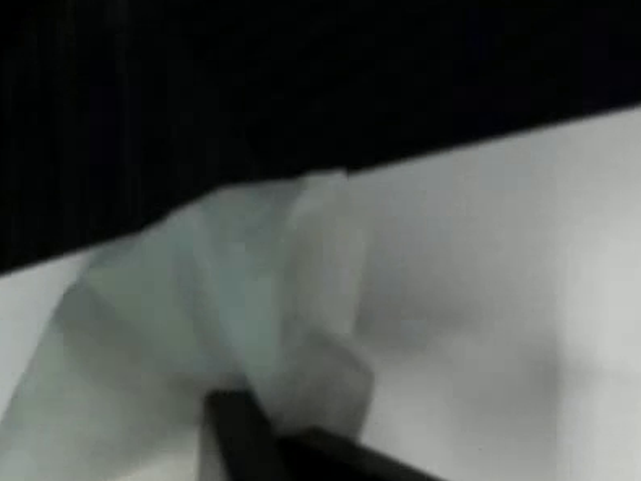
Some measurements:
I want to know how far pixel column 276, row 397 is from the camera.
165 mm or so.

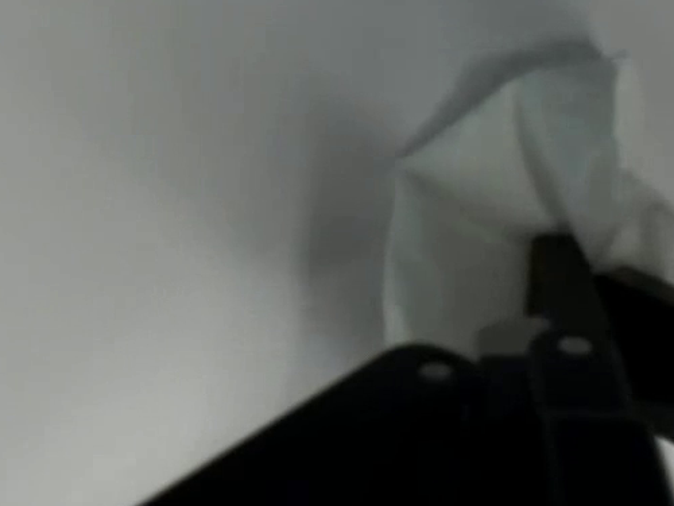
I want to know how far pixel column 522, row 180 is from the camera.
167 mm or so.

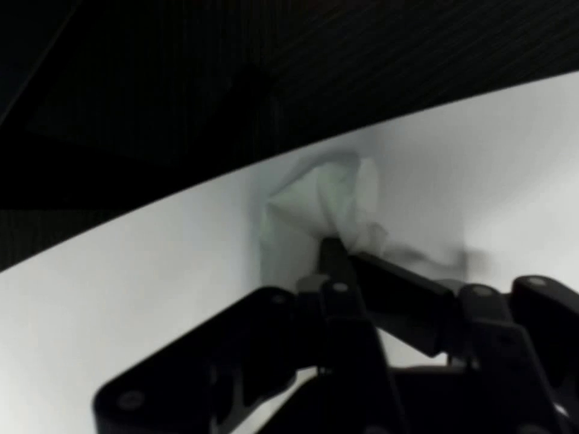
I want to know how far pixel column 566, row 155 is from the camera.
170 mm or so.

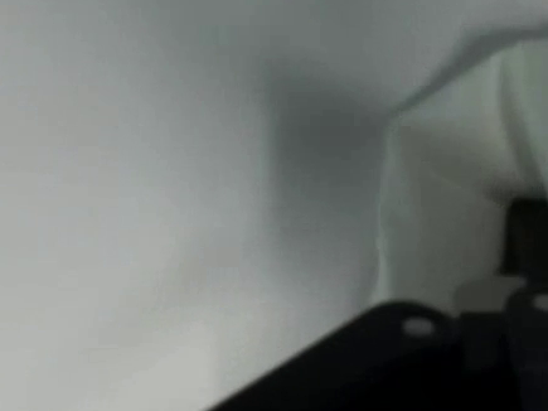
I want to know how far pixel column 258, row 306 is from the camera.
182 mm or so.

